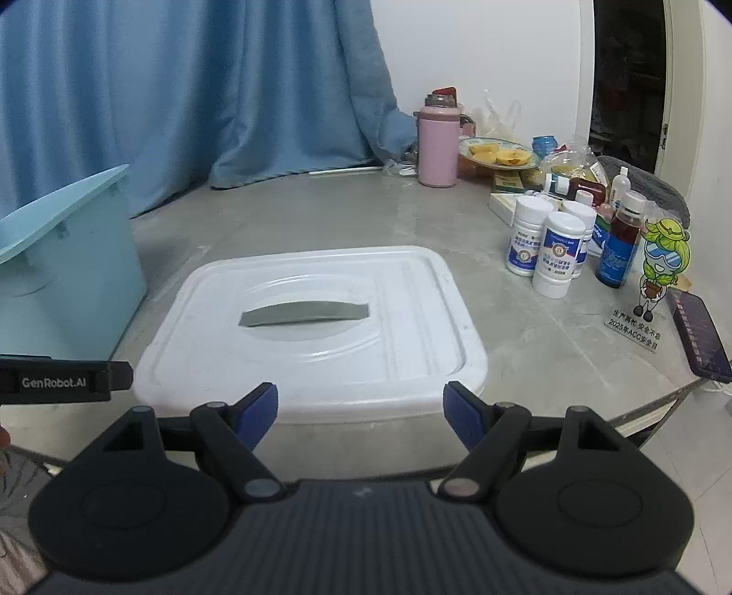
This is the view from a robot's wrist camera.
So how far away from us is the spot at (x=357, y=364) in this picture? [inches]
10.4 in

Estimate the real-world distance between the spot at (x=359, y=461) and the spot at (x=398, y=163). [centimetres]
63.6 cm

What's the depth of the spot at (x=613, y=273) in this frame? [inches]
13.2 in

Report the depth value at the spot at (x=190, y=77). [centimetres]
52.4 cm

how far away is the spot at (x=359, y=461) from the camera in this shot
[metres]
0.211 m

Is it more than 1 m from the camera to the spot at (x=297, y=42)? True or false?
false

